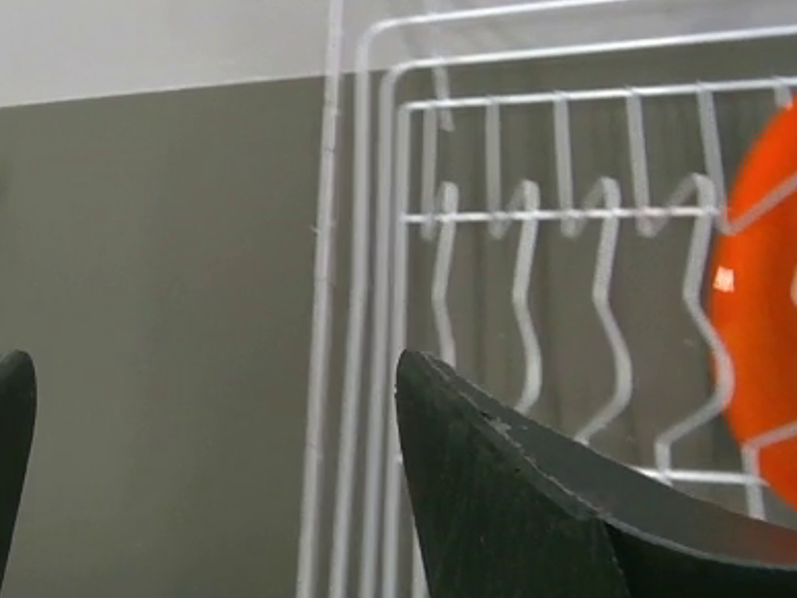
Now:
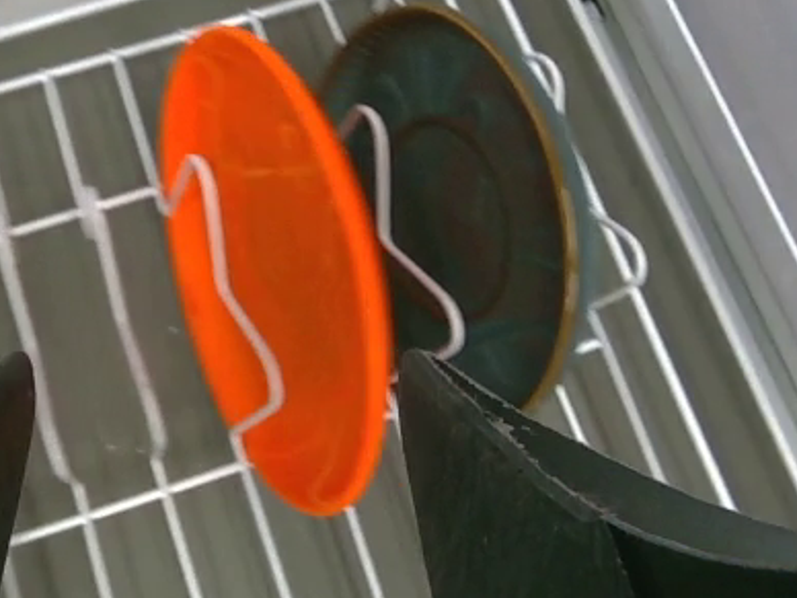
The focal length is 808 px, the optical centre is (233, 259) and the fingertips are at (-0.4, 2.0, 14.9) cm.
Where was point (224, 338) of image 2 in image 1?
[770, 350]
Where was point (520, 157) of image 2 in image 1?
out of view
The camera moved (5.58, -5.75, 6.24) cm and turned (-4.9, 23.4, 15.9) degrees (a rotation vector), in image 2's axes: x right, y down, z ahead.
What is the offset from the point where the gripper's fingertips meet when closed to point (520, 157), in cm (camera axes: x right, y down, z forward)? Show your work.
Same point in image 1: out of view, so can't triangulate
Depth ~ 21.4 cm
Right of the camera = (x - centre x) * depth / focal length = (520 - 233) * 21.4 / 808 = 7.6 cm
Down from the camera = (y - centre y) * depth / focal length = (157 - 259) * 21.4 / 808 = -2.7 cm
Offset = (right, down, depth) - fingertips = (7.6, -2.7, 21.4) - (-0.4, 2.0, 14.9) = (8.0, -4.7, 6.5) cm
Between the fingers? no
